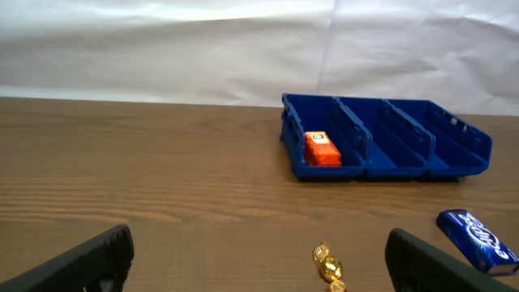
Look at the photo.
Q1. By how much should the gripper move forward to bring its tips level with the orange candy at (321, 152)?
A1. About 0.278 meters, forward only.

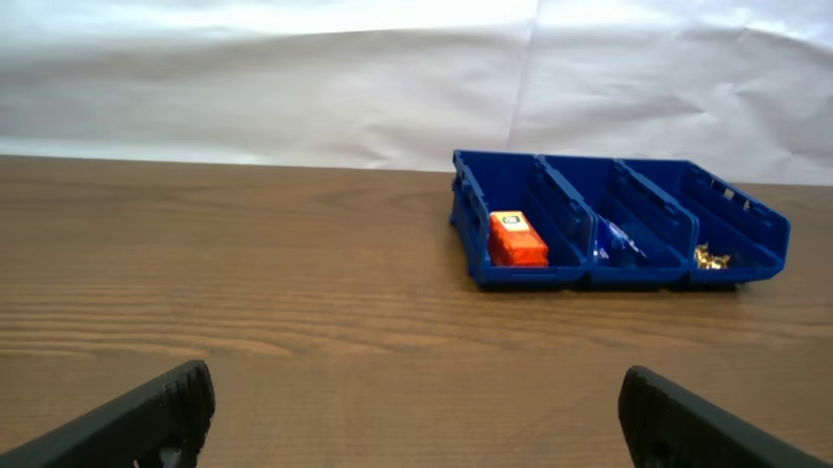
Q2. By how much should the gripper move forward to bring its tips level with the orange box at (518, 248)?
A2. About 0.275 meters, forward only.

